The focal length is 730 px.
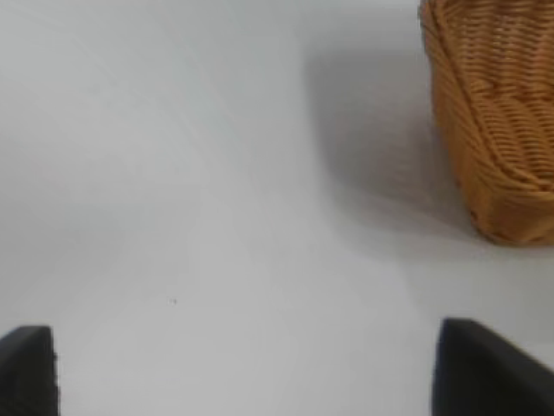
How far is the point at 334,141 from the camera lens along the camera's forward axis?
52.0cm

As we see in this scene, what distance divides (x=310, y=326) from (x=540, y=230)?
5.73 inches

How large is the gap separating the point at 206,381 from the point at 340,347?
0.078 metres

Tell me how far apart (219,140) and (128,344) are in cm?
17.2

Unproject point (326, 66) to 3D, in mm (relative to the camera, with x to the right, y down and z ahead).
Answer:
(38, -110, 575)

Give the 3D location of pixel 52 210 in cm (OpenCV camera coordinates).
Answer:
(-14.1, 0.2, 45.5)

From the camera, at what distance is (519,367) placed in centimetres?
10.1

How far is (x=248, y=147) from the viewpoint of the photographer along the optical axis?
50.9 centimetres

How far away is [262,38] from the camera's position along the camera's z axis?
1.935 ft

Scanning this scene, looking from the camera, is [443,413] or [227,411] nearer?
[443,413]

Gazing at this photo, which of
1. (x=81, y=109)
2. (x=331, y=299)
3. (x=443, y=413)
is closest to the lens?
(x=443, y=413)

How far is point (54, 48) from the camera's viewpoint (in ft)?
1.828

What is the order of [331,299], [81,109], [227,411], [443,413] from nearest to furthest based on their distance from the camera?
[443,413] → [227,411] → [331,299] → [81,109]

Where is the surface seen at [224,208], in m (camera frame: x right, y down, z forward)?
(-0.034, 0.000, 0.469)

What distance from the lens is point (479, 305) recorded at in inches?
17.31

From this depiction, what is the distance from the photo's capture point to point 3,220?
44.6 cm

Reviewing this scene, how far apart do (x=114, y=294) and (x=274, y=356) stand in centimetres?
9.9

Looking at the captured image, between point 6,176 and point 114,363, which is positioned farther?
point 6,176

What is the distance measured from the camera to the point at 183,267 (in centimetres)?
43.5

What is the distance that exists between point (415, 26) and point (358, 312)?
11.71 inches

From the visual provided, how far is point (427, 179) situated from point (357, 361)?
0.156 meters

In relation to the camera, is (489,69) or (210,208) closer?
(210,208)

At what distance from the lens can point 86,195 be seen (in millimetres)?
465
